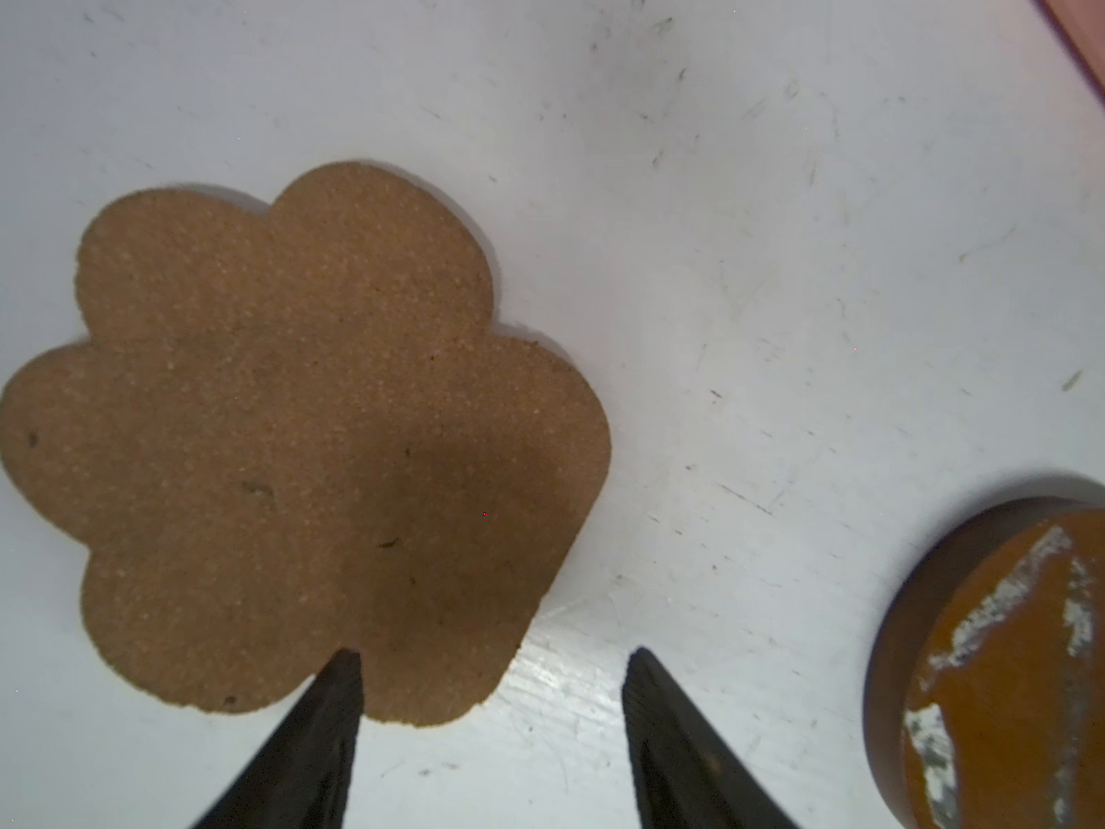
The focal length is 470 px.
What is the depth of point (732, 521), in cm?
12.4
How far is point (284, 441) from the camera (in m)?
0.10
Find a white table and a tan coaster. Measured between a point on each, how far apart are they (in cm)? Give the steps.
White table: at (835, 251), depth ~ 12.2 cm
Tan coaster: at (296, 430), depth ~ 10.1 cm
Difference in the image plane ~ 13.9 cm
Depth difference = 12.2 - 10.1 = 2.1 cm
Total distance = sqrt(difference in the image plane**2 + depth difference**2) = sqrt(13.9**2 + 2.1**2) = 14.1 cm
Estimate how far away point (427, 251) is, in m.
0.10
